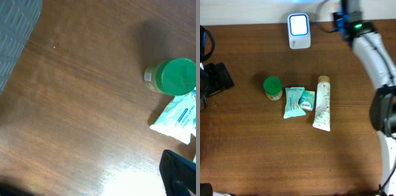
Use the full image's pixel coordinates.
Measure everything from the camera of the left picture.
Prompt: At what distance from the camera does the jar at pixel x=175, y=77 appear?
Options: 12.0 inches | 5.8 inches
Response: 12.0 inches

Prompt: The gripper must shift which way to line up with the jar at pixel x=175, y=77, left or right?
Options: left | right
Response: right

